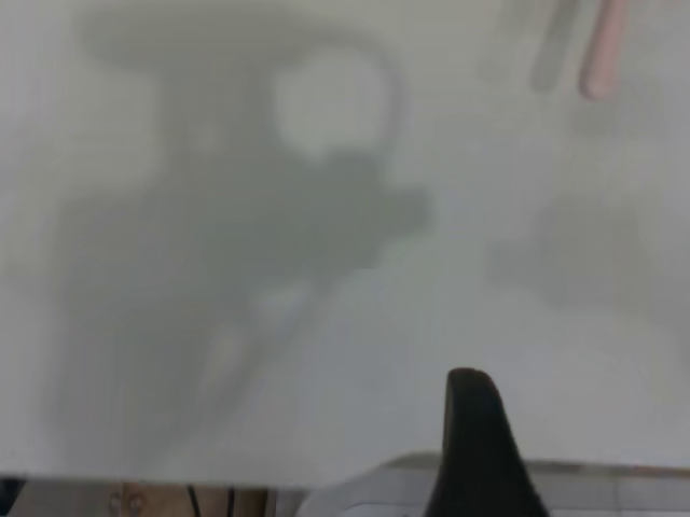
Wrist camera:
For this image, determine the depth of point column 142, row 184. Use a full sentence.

The depth of point column 142, row 184 is 12.3 inches.

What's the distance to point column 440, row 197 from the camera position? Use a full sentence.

Point column 440, row 197 sits 13.3 inches from the camera.

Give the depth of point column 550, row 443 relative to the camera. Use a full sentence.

Along the camera's viewing axis, point column 550, row 443 is 14.8 inches out.

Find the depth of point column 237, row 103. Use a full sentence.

In camera coordinates, point column 237, row 103 has a depth of 12.3 inches.

